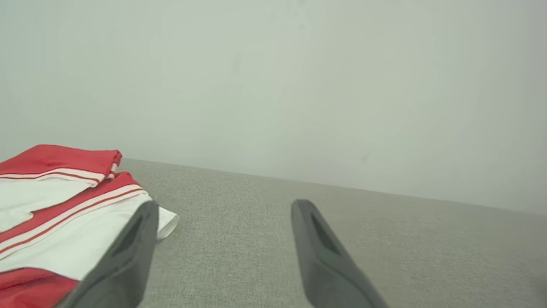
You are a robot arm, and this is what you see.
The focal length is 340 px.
d_depth(the spot at pixel column 131, row 117, the spot at pixel column 106, row 238): 14.5 inches
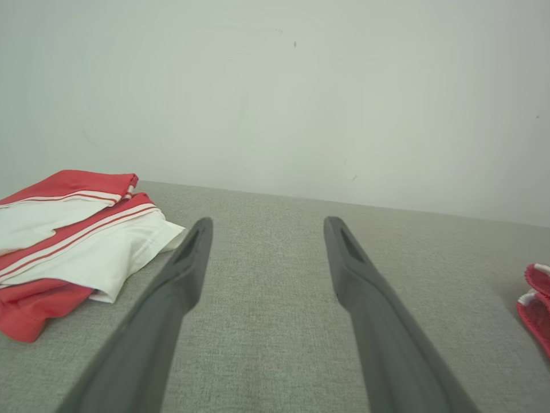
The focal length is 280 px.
d_depth(the spot at pixel column 522, row 134, the spot at pixel column 35, row 109): 3.9 inches
